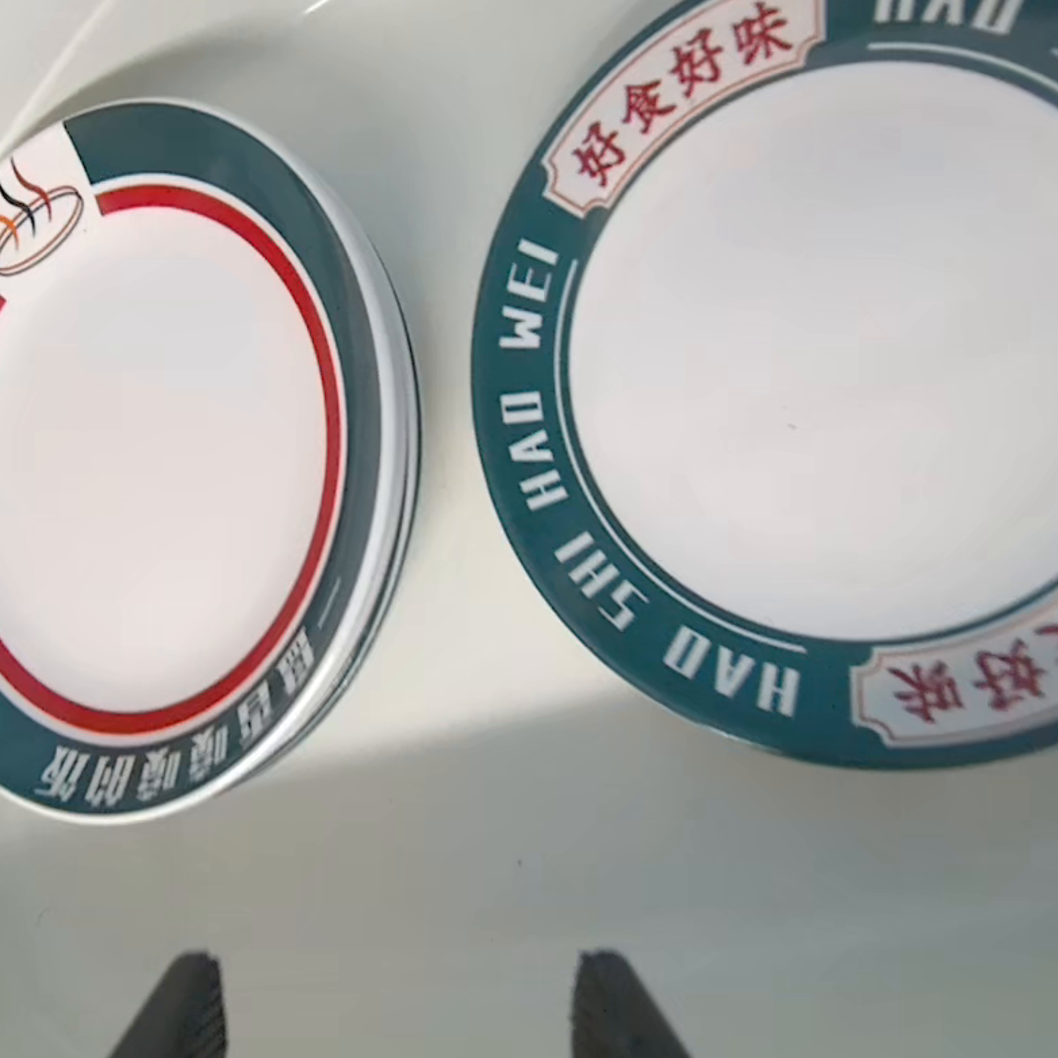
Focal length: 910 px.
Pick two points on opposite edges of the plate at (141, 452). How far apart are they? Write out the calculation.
Physical size ≈ 19.8 cm
Opposite edges: (142, 102), (142, 815)
Size in the image = 815 - 102 = 713 px
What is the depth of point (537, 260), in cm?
24.8
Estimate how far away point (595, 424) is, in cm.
24.6
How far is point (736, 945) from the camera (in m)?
0.223
